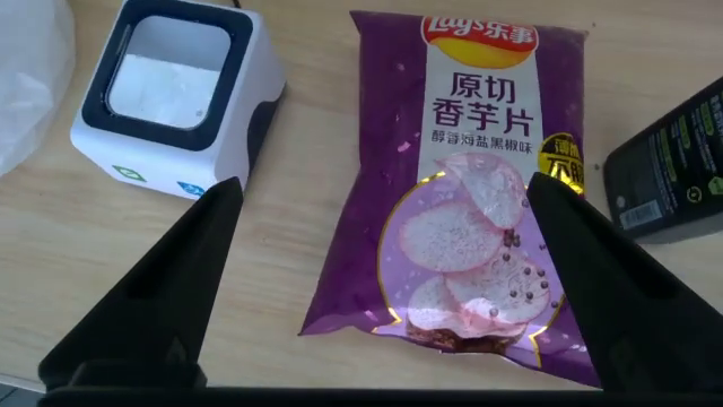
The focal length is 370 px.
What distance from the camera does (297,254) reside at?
0.261 metres

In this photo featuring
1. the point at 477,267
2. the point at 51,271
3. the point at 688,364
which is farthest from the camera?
the point at 51,271

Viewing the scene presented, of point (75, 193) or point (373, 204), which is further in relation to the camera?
point (75, 193)

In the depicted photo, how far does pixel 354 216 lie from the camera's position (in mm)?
211

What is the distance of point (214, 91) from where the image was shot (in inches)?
8.94

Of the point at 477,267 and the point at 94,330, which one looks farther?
the point at 477,267

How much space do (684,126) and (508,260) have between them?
0.134 metres

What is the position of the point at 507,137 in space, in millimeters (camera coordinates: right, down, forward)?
(87, -38, 218)

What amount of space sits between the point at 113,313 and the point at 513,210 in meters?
0.189

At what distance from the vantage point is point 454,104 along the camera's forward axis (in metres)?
0.221

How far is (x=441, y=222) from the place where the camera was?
200 mm

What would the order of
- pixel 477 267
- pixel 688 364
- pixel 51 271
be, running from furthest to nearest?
pixel 51 271 > pixel 477 267 > pixel 688 364

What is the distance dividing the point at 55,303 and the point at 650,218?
1.309 feet

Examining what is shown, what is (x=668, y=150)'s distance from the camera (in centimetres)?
22.5

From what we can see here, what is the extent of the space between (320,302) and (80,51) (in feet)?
0.978

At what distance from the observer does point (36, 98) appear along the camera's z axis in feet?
0.852

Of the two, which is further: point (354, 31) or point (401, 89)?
point (354, 31)

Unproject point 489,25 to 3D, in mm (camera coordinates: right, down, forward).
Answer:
(88, -119, 250)

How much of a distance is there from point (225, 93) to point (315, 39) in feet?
0.426

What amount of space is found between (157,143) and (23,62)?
4.86 inches

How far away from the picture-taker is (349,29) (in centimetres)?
32.6

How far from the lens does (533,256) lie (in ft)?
0.666

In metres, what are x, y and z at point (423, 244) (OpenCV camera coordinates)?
(0.034, 0.023, 0.198)
